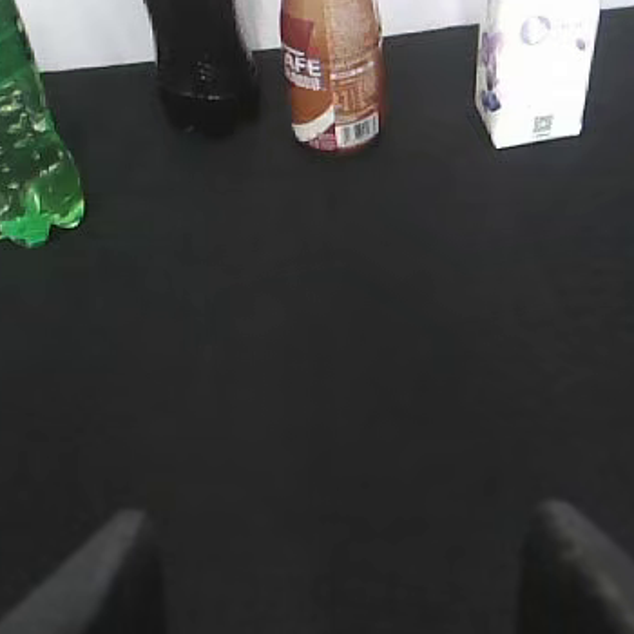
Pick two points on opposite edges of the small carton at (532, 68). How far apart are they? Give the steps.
Actual size: about 6.0 cm
Endpoints: (476, 65), (588, 72)
Size in the image = sqrt((588 - 476)^2 + (72 - 65)^2) = 112 px
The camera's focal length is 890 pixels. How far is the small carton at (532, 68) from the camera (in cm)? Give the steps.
Distance from the camera = focal length * actual size / size in the image = 890 * 6.0 / 112 = 47.7 cm
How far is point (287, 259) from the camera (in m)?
0.448
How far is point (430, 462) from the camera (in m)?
0.364
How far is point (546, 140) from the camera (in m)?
0.491
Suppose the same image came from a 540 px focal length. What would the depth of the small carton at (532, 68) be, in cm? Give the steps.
Distance from the camera = focal length * actual size / size in the image = 540 * 6.0 / 112 = 28.9 cm
